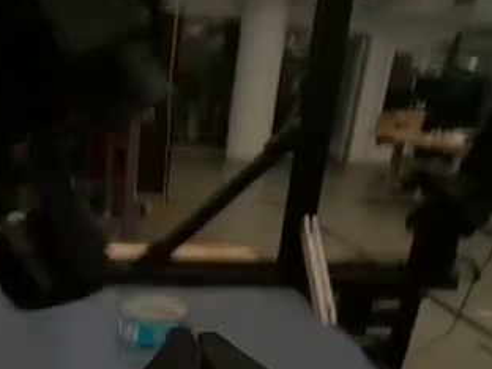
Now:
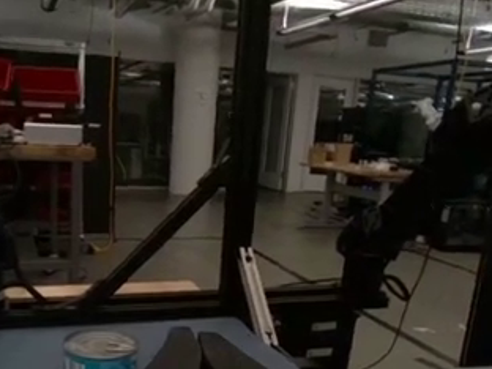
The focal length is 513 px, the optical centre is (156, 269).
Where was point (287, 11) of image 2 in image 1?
out of view
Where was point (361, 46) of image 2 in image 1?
[446, 4]
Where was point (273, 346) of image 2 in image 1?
[331, 323]
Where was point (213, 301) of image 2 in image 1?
[271, 270]
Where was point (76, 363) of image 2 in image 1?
[129, 325]
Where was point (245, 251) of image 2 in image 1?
[309, 219]
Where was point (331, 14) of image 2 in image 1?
out of view
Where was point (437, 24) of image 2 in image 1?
out of view
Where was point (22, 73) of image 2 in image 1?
hidden
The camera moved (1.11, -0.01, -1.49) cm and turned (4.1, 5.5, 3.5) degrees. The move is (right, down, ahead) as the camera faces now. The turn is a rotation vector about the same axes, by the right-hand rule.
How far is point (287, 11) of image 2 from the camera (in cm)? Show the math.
Same point in image 1: out of view, so can't triangulate
Estimated depth ~ 508.9 cm
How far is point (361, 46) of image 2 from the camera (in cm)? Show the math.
Same point in image 1: (446, 4)
Lens distortion: small
Corrected for the turn = (446, 4) rotated by (-4.1, -5.5, -3.5) degrees = (362, 45)
Shift in x = 362 - 361 = 1 px, too small to triangulate
Estimated depth ~ 517.6 cm
